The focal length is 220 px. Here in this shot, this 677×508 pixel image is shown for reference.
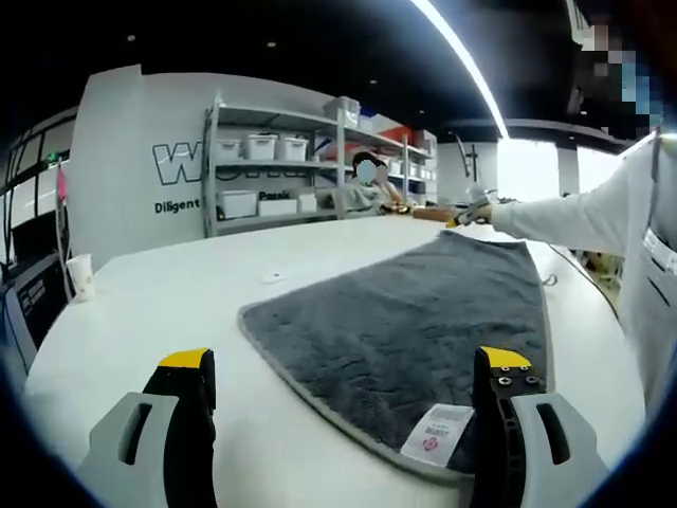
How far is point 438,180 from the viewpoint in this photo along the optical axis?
5.686 m

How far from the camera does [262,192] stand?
259.8 cm

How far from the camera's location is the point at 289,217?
7.601 ft

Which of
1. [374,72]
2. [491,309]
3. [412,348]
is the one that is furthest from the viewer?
[374,72]

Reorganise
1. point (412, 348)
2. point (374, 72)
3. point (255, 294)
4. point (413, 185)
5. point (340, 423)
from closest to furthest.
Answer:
point (340, 423)
point (412, 348)
point (255, 294)
point (374, 72)
point (413, 185)

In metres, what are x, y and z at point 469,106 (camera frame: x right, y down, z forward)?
(2.553, -2.984, 3.290)

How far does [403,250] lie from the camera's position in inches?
22.39

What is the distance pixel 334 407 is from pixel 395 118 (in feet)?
16.822

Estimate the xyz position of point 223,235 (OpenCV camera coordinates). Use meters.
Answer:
(-1.338, -0.203, 2.259)

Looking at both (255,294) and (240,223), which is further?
(240,223)

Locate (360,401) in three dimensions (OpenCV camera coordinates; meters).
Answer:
(0.012, 0.103, 0.132)

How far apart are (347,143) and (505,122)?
398.6 cm

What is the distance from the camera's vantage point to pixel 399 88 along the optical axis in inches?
113.44

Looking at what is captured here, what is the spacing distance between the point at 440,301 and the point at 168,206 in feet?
8.413

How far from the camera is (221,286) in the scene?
13.35 inches

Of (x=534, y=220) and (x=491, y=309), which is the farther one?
(x=534, y=220)

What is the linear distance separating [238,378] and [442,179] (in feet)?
21.386

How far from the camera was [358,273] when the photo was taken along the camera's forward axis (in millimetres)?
394

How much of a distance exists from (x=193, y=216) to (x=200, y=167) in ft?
1.795

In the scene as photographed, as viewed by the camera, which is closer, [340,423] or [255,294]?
[340,423]

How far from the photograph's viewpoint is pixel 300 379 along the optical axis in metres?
0.153

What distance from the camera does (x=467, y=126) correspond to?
4.431m

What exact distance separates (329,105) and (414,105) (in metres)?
1.964
